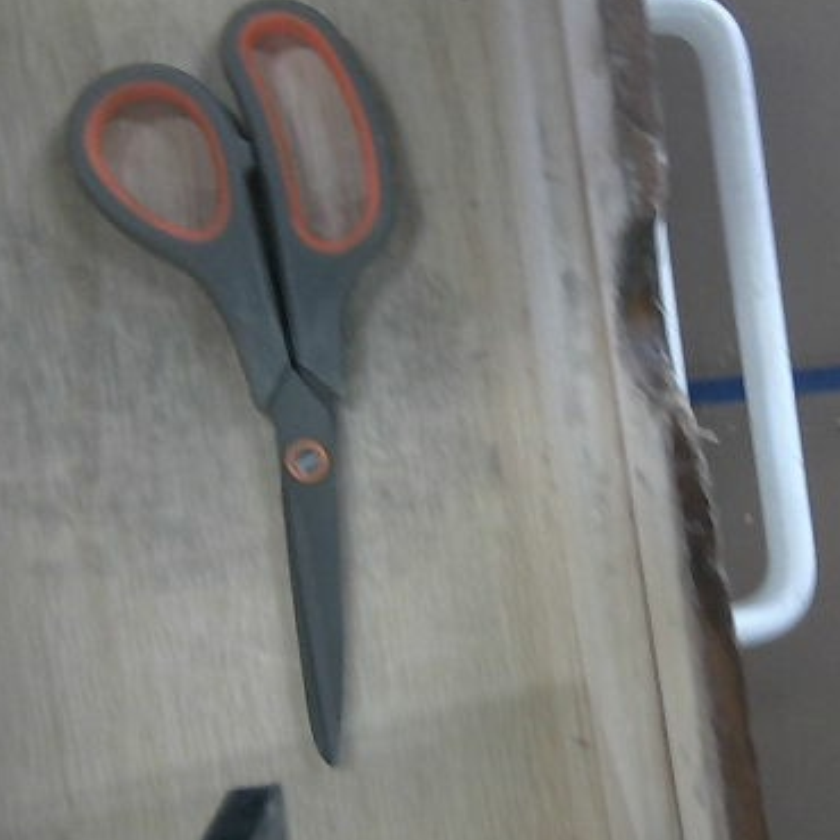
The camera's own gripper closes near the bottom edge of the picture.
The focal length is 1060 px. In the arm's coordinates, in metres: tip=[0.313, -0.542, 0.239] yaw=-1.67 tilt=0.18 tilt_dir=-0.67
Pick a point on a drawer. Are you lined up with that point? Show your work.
Drawer: at (46, 659)
Going straight down, the gripper lands at: (526, 661)
Offset right in the image ~ -0.121 m
Offset up in the image ~ 0.006 m
Image right, in the arm's axes = (cos(yaw), sin(yaw)) = (cos(-1.67), sin(-1.67)) = (-0.099, -0.995)
Image up, in the arm's axes = (-sin(yaw), cos(yaw)) = (0.995, -0.099)
Move = offset right * image right + offset up * image up = -0.121 * (-0.099, -0.995) + 0.006 * (0.995, -0.099) = (0.018, 0.120) m
New position = tip + move = (0.313, -0.542) + (0.018, 0.120) = (0.331, -0.422) m
Distance to move = sqrt(0.018**2 + 0.120**2) = 0.121 m
Lined up (within 0.02 m)? 0.121 >= 0.02, so no
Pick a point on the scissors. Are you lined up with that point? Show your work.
Scissors: at (298, 216)
Going straight down, the gripper lands at: (526, 661)
Offset right in the image ~ -0.058 m
Offset up in the image ~ 0.118 m
Image right, in the arm's axes = (cos(yaw), sin(yaw)) = (cos(-1.67), sin(-1.67)) = (-0.099, -0.995)
Image up, in the arm's axes = (-sin(yaw), cos(yaw)) = (0.995, -0.099)
Move = offset right * image right + offset up * image up = -0.058 * (-0.099, -0.995) + 0.118 * (0.995, -0.099) = (0.123, 0.046) m
New position = tip + move = (0.313, -0.542) + (0.123, 0.046) = (0.436, -0.496) m
Distance to move = sqrt(0.123**2 + 0.046**2) = 0.131 m
Lined up (within 0.02 m)? 0.131 >= 0.02, so no
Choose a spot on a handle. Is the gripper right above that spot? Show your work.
Handle: at (686, 14)
Going straight down, the gripper lands at: (526, 661)
Offset right in the image ~ 0.040 m
Offset up in the image ~ 0.164 m
Image right, in the arm's axes = (cos(yaw), sin(yaw)) = (cos(-1.67), sin(-1.67)) = (-0.099, -0.995)
Image up, in the arm's axes = (-sin(yaw), cos(yaw)) = (0.995, -0.099)
Move = offset right * image right + offset up * image up = 0.040 * (-0.099, -0.995) + 0.164 * (0.995, -0.099) = (0.159, -0.056) m
New position = tip + move = (0.313, -0.542) + (0.159, -0.056) = (0.472, -0.598) m
Distance to move = sqrt(0.159**2 + (-0.056)**2) = 0.169 m
Lined up (within 0.02 m)? 0.169 >= 0.02, so no
